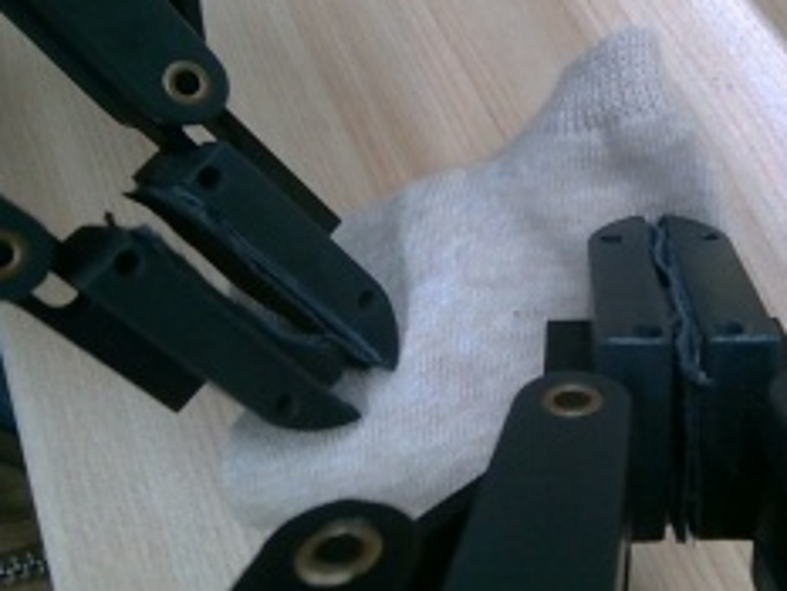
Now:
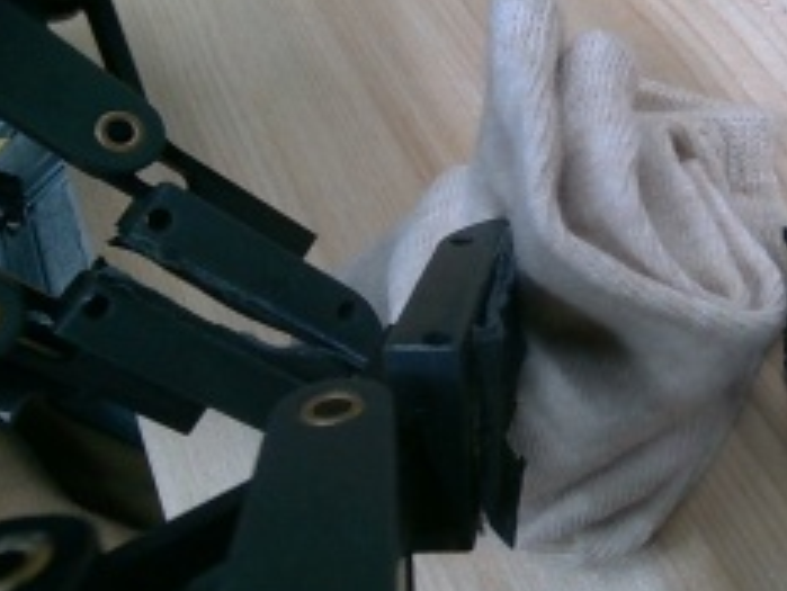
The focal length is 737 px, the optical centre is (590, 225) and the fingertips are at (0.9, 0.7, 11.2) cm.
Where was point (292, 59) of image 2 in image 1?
[241, 30]
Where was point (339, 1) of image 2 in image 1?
out of view
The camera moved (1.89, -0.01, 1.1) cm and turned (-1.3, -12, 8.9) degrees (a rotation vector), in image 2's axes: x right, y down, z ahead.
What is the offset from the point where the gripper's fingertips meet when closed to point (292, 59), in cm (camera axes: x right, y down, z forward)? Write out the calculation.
In image 1: (241, 30)
Lens distortion: small
Without the rotation = (241, 30) rotated by (1.3, 12, -8.9) degrees = (389, 68)
Disparity in x = 389 - 292 = 97 px
Pixels from centre = 389 - 590 = -201 px
Depth = (focal length * move right - pixels from centre * move ahead) / disparity = (737 * 1.89 - (-201) * 1.1) / 97 = (1392.93 - (-221.1)) / 97 = 1614.03 / 97 = 16.6 cm
Right of the camera = (x - centre x) * depth / focal length = (292 - 590) * 16.6 / 737 = -6.7 cm
Down from the camera = (y - centre y) * depth / focal length = (59 - 225) * 16.6 / 737 = -3.7 cm
Offset = (right, down, depth) - fingertips = (-6.7, -3.7, 16.6) - (0.9, 0.7, 11.2) = (-7.6, -4.4, 5.4) cm
If I closed now, would that point be between the fingertips? no
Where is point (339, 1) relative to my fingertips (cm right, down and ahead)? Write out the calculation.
In image 1: out of view, so can't triangulate
Estimated depth ~ 16.8 cm
Right of the camera = (x - centre x) * depth / focal length = (339 - 590) * 16.8 / 737 = -5.7 cm
Down from the camera = (y - centre y) * depth / focal length = (1 - 225) * 16.8 / 737 = -5.1 cm
Offset = (right, down, depth) - fingertips = (-5.7, -5.1, 16.8) - (0.9, 0.7, 11.2) = (-6.6, -5.8, 5.6) cm
If I closed now, would that point be between the fingertips? no
